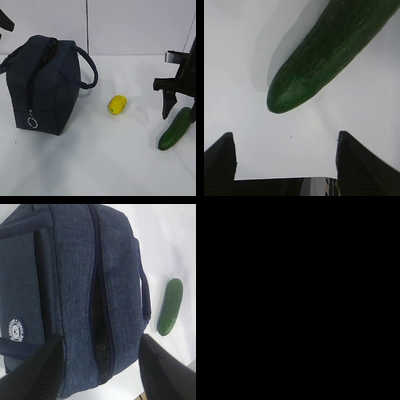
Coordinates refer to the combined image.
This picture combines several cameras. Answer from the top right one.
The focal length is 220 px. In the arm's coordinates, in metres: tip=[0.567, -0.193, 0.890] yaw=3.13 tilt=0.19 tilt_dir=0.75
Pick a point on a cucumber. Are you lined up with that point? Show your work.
Cucumber: pixel (331, 50)
Going straight down, the gripper lands at: (294, 91)
Gap right in the image ≈ 0.025 m
Gap up in the image ≈ 0.034 m
Image right, in the arm's axes = (cos(yaw), sin(yaw)) = (cos(3.13), sin(3.13)) = (-1.000, 0.012)
Image up, in the arm's axes = (-sin(yaw), cos(yaw)) = (-0.012, -1.000)
Move = gap right × image right + gap up × image up = 0.025 × (-1.000, 0.012) + 0.034 × (-0.012, -1.000) = (-0.025, -0.034) m
New position = tip + move = (0.567, -0.193) + (-0.025, -0.034) = (0.542, -0.227) m
Distance to move = √((-0.025)² + (-0.034)²) = 0.042 m
Lined up (within 0.02 m)? 0.042 ≥ 0.02, so no
